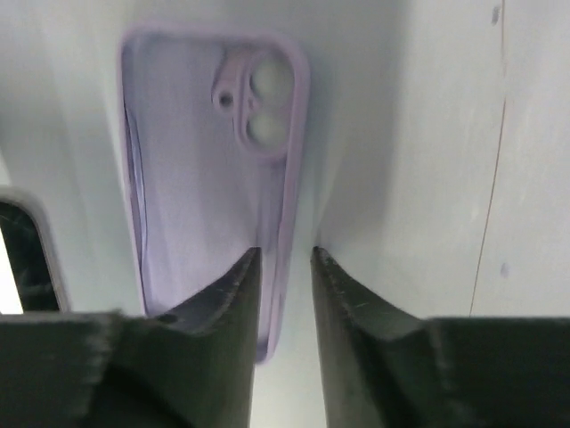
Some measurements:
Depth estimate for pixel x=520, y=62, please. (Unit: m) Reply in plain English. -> The picture puts pixel x=520, y=62 at a depth of 0.103 m.
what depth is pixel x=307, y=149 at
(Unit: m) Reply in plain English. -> Measured from the camera, pixel x=307, y=149 is 0.134 m away.
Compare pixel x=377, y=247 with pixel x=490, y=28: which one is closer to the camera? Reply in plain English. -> Comparing how far pixel x=377, y=247 and pixel x=490, y=28 are from the camera, the nearer is pixel x=490, y=28.
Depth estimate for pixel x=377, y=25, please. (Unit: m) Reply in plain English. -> The camera depth at pixel x=377, y=25 is 0.111 m.
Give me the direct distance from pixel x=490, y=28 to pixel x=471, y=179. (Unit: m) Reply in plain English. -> Straight-line distance, pixel x=490, y=28 to pixel x=471, y=179: 0.047 m.
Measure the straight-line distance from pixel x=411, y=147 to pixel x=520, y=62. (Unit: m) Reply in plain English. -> The actual distance between pixel x=411, y=147 and pixel x=520, y=62 is close to 0.039 m.
